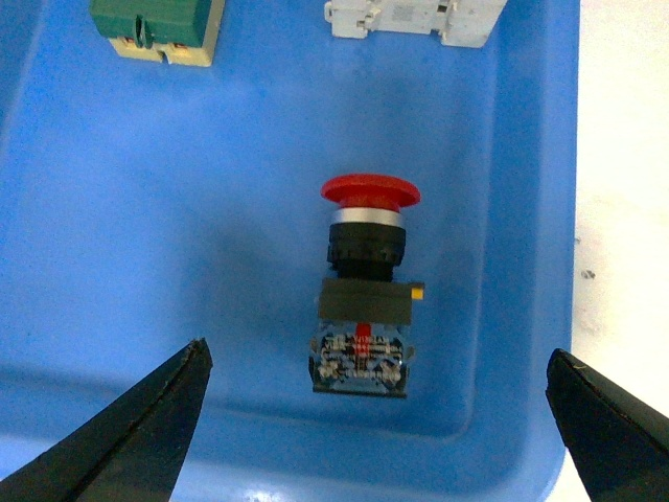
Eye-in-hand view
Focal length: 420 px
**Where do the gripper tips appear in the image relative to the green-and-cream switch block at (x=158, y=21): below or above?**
below

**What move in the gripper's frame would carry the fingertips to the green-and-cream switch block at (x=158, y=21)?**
8.0 centimeters to the left, 6.8 centimeters up, 11.5 centimeters forward

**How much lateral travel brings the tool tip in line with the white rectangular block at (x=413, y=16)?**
2.8 centimeters to the right

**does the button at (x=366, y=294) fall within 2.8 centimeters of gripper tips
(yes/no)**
no

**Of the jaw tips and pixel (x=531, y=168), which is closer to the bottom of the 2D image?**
the jaw tips

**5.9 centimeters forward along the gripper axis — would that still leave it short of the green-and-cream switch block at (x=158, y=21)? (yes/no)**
yes

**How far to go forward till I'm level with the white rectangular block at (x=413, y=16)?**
approximately 14.2 centimeters

